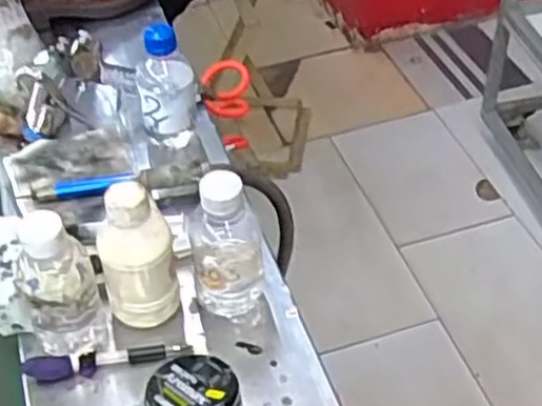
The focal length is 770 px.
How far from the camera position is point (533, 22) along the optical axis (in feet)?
5.55

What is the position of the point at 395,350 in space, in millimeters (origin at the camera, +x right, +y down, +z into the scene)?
(250, 298, 1559)

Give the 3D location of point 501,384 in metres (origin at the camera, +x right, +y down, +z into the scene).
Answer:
(0.453, 0.357, 1.529)

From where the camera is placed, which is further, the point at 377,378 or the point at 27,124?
the point at 377,378

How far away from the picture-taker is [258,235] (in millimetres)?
654

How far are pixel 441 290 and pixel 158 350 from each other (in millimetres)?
1137

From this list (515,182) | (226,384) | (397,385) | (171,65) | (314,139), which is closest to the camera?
(226,384)

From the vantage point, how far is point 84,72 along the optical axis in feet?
2.60

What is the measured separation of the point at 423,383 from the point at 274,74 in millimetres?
1088

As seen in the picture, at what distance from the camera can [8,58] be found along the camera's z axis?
787mm

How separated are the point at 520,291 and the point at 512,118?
0.51 metres

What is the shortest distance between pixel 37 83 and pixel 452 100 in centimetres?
156.6

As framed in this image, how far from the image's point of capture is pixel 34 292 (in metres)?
0.56

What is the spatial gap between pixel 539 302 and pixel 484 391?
252 mm

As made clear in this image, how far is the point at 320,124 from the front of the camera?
2.09 meters

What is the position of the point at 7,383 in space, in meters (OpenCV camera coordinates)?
(-0.222, 0.152, 0.643)

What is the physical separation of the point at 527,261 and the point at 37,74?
125.9 cm

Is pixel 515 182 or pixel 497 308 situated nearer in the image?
pixel 497 308

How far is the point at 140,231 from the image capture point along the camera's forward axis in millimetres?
579

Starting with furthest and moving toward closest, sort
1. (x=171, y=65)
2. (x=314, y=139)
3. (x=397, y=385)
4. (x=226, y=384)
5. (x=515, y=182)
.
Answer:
(x=314, y=139), (x=515, y=182), (x=397, y=385), (x=171, y=65), (x=226, y=384)

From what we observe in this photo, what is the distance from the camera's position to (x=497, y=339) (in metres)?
1.59

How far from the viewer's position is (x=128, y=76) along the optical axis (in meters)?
0.82

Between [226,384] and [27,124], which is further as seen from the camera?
[27,124]
